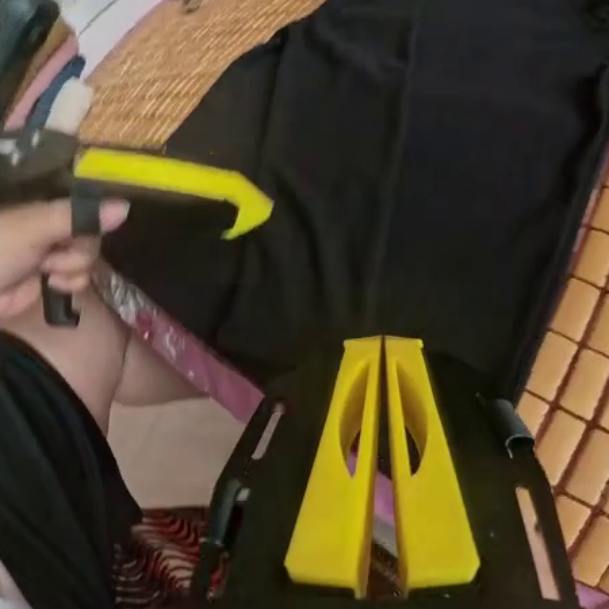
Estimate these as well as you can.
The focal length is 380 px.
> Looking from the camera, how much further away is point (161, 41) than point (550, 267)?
458mm
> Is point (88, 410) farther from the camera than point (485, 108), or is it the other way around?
Point (88, 410)
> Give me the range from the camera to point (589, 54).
222mm
